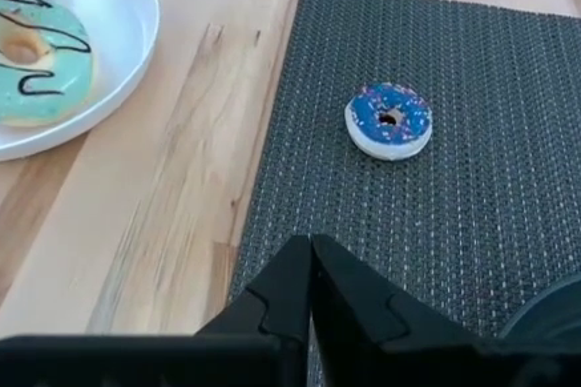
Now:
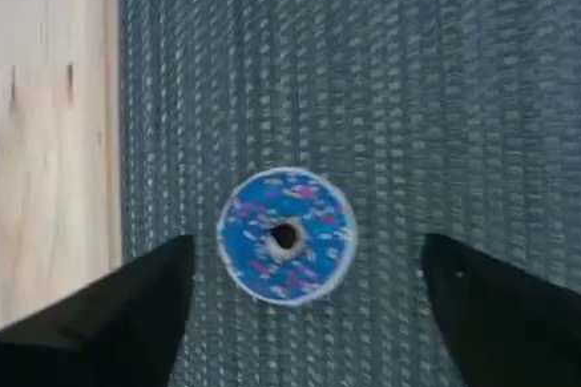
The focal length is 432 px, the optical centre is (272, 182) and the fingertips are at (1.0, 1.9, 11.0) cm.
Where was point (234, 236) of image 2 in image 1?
[361, 104]
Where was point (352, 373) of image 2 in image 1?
[421, 219]
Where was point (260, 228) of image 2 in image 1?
[377, 104]
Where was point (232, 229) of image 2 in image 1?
[360, 100]
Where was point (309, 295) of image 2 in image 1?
[405, 145]
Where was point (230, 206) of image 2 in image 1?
[361, 90]
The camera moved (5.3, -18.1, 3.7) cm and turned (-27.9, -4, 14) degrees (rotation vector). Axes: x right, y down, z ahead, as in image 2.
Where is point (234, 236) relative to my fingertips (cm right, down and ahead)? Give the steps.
Match in image 1: (361, 104)
Lens distortion: small
With the camera's turn undone = (361, 104) rotated by (27.9, 4, -14) degrees = (363, -192)
Parallax in y = -192 - 236 = -428 px
Pixels from centre = -192 - 182 = -374 px
Depth = (focal length * move down - pixels from centre * move ahead) / parallax = (432 * (-18.1) - (-374) * 3.7) / (-428) = (-7819.2 - (-1383.8)) / (-428) = -6435.4 / (-428) = 15.0 cm
Right of the camera = (x - centre x) * depth / focal length = (234 - 272) * 15.0 / 432 = -1.3 cm
Down from the camera = (y - centre y) * depth / focal length = (236 - 182) * 15.0 / 432 = 1.9 cm
Offset = (right, down, depth) - fingertips = (-1.3, 1.9, 15.0) - (1.0, 1.9, 11.0) = (-2.3, 0.0, 4.0) cm
Is that point where the fingertips would close? no
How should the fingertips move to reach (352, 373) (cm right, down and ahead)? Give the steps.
Match in image 1: (421, 219)
Lens distortion: small
With the camera's turn undone = (421, 219) rotated by (27.9, 4, -14) degrees = (451, -50)
Parallax in y = -50 - 373 = -423 px
Pixels from centre = -50 - 182 = -232 px
Depth = (focal length * move down - pixels from centre * move ahead) / parallax = (432 * (-18.1) - (-232) * 3.7) / (-423) = (-7819.2 - (-858.4)) / (-423) = -6960.8 / (-423) = 16.5 cm
Right of the camera = (x - centre x) * depth / focal length = (352 - 272) * 16.5 / 432 = 3.1 cm
Down from the camera = (y - centre y) * depth / focal length = (373 - 182) * 16.5 / 432 = 7.3 cm
Offset = (right, down, depth) - fingertips = (3.1, 7.3, 16.5) - (1.0, 1.9, 11.0) = (2.1, 5.4, 5.5) cm
Is that point where the fingertips would close? no
